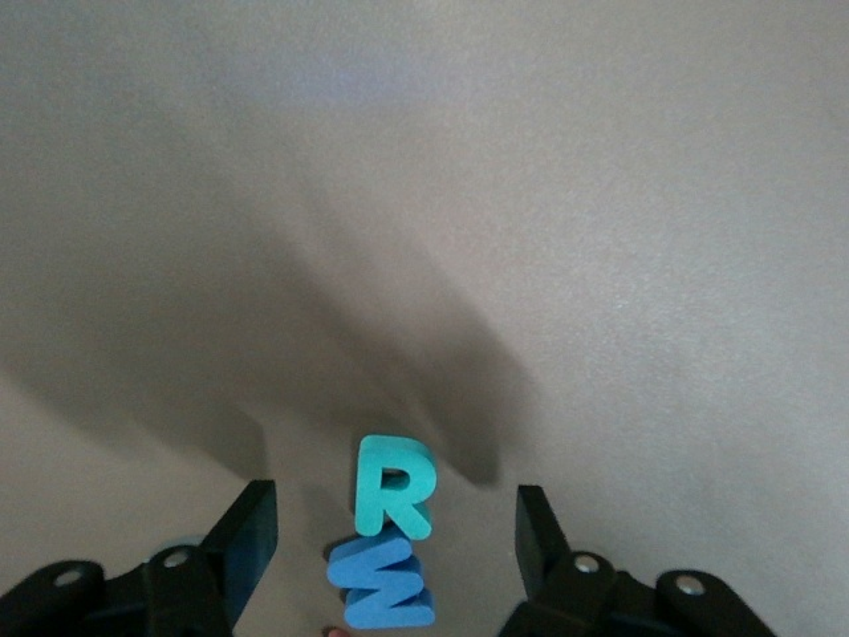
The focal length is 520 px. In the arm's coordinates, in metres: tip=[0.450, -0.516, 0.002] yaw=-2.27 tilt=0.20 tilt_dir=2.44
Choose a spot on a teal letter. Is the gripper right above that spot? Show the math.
Teal letter: pixel (395, 470)
Where the gripper would land: (396, 518)
Offset right in the picture ≈ 0.000 m
Offset up in the picture ≈ 0.014 m
Picture right, in the arm's axes = (cos(yaw), sin(yaw)) = (cos(-2.27), sin(-2.27)) = (-0.644, -0.765)
Picture up, in the arm's axes = (-sin(yaw), cos(yaw)) = (0.765, -0.644)
Move = offset right · picture right + offset up · picture up = 0.000 · (-0.644, -0.765) + 0.014 · (0.765, -0.644) = (0.011, -0.009) m
New position = tip + move = (0.450, -0.516) + (0.011, -0.009) = (0.461, -0.525) m
Distance to move = √(0.011² + (-0.009)²) = 0.014 m
Lined up (within 0.02 m)? 0.014 < 0.02, so yes
